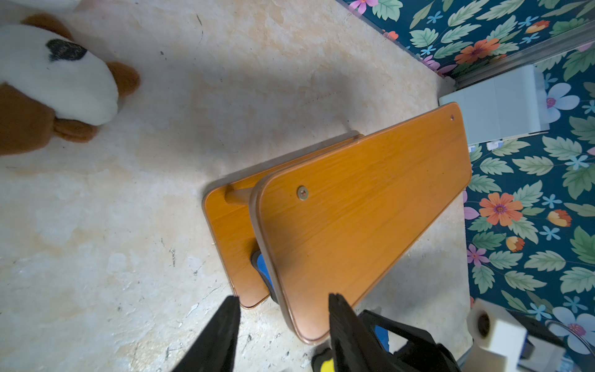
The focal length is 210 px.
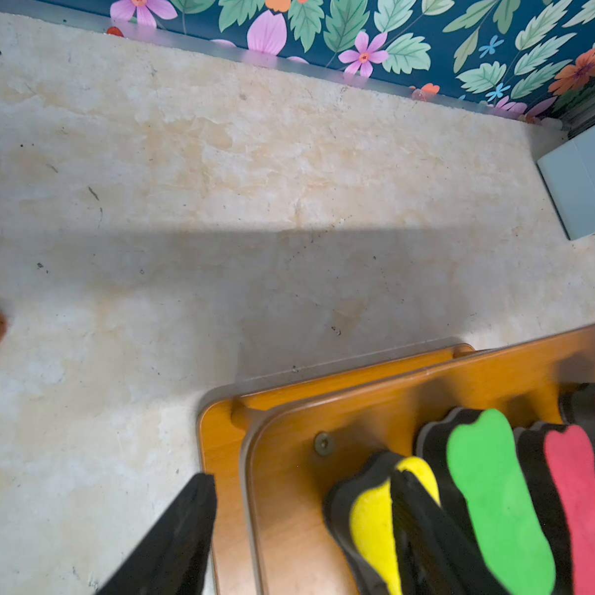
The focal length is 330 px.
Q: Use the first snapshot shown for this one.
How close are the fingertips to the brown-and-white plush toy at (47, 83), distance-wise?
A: 0.213 metres.
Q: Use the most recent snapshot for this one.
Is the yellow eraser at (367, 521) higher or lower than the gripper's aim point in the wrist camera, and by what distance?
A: Down 0.021 metres.
